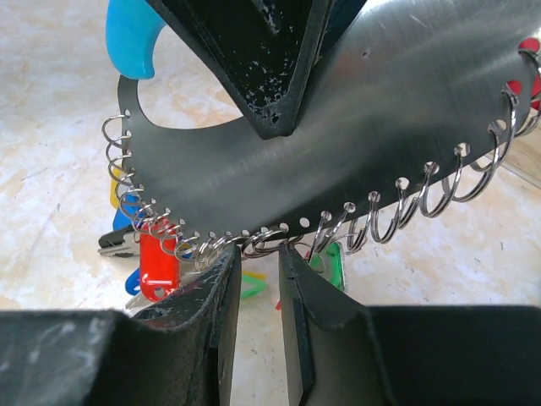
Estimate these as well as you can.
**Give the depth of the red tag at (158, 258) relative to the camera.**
17.6 centimeters

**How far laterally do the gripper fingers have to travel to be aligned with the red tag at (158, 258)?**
Left: 5.6 centimeters

